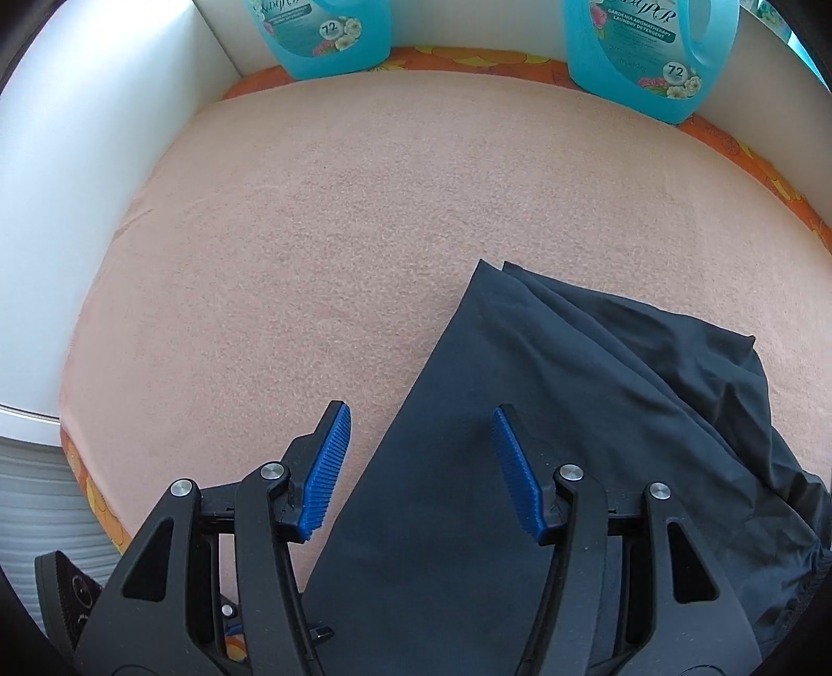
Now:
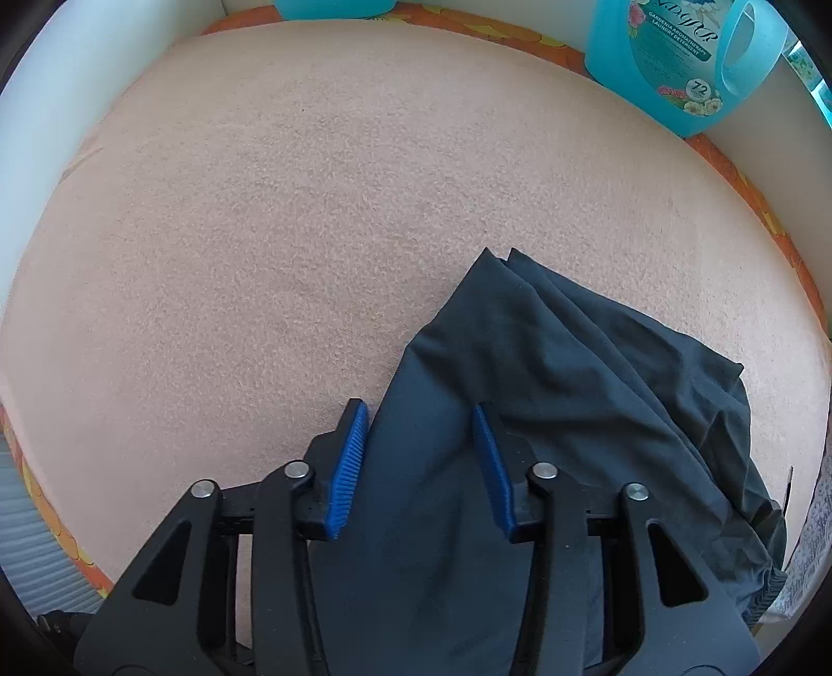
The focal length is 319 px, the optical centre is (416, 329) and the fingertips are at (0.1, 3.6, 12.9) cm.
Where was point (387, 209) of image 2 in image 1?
[401, 244]
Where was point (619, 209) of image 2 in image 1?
[609, 209]
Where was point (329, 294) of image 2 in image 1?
[361, 318]
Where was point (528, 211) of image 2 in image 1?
[521, 227]
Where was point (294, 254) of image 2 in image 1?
[331, 288]
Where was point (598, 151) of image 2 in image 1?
[586, 158]
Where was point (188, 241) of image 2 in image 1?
[243, 286]
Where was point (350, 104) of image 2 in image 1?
[363, 157]
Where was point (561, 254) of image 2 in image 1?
[555, 260]
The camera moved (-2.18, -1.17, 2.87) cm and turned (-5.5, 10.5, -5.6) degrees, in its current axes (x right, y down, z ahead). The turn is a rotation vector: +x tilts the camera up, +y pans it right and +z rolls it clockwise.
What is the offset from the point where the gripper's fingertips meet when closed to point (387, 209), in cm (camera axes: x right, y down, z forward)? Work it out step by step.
In image 1: (401, 244)
Lens distortion: too large to triangulate
Depth ~ 15.0 cm
Right of the camera ~ -1.4 cm
Down from the camera ~ -6.0 cm
Offset = (right, down, depth) - fingertips = (-1.4, -6.0, 15.0) - (0.1, 3.6, 12.9) = (-1.5, -9.6, 2.1) cm
If I closed now, would that point be between the fingertips? no
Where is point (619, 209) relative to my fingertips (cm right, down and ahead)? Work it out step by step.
In image 1: (609, 209)
Lens distortion: large, but it has little effect on this depth
Without the rotation = (609, 209) rotated by (5.5, -10.5, 5.6) degrees = (553, 201)
Parallax in x = 553 - 619 = -66 px
Pixels from centre = 553 - 416 = 137 px
Depth = (focal length * move right - pixels from centre * move ahead) / parallax = (319 * (-2.18) - 137 * 2.87) / (-66) = (-695.42 - 393.19) / (-66) = -1088.61 / (-66) = 16.5 cm
Right of the camera ~ 13.1 cm
Down from the camera ~ -7.8 cm
Offset = (right, down, depth) - fingertips = (13.1, -7.8, 16.5) - (0.1, 3.6, 12.9) = (13.0, -11.4, 3.6) cm
If I closed now, would that point be between the fingertips? no
